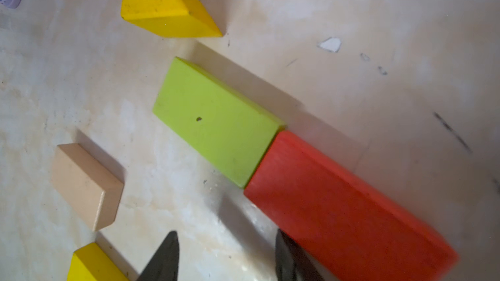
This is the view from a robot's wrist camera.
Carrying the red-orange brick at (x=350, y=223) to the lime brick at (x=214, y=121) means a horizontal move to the left in the frame.
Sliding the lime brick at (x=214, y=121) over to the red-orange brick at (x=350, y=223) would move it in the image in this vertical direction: down.
